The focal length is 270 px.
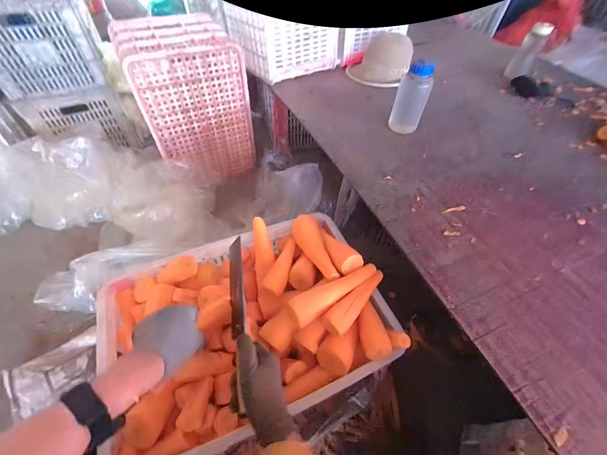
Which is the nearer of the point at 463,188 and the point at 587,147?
the point at 463,188

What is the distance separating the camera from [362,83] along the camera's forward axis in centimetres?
100.3

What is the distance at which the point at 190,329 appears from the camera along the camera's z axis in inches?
15.11

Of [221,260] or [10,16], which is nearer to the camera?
[221,260]

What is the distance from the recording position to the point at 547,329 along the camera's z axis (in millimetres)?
414

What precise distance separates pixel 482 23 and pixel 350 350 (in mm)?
2113

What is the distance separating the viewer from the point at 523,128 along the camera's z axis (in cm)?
78.2

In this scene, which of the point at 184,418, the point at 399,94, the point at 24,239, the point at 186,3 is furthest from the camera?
the point at 186,3

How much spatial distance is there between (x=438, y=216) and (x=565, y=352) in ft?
0.937

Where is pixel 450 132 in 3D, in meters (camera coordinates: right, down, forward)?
(0.424, -0.273, 0.765)

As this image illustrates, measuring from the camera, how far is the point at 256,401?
1.162 ft

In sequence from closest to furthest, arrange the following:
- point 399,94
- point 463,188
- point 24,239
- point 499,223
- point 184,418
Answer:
point 184,418 → point 499,223 → point 463,188 → point 399,94 → point 24,239

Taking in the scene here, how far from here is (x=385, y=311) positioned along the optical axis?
1.711 ft

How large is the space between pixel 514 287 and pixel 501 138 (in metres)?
0.511

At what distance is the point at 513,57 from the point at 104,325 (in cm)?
149.5

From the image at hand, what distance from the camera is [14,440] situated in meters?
0.214

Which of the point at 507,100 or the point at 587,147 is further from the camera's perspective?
the point at 507,100

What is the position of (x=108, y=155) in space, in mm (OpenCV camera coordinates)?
(-657, -242, 895)

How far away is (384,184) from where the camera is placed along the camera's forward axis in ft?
2.018

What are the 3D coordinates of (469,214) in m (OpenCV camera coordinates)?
(0.349, -0.027, 0.558)

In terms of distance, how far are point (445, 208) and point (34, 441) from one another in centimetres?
68.2

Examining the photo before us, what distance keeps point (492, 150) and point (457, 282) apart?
0.490 metres

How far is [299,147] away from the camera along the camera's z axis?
3.867 ft
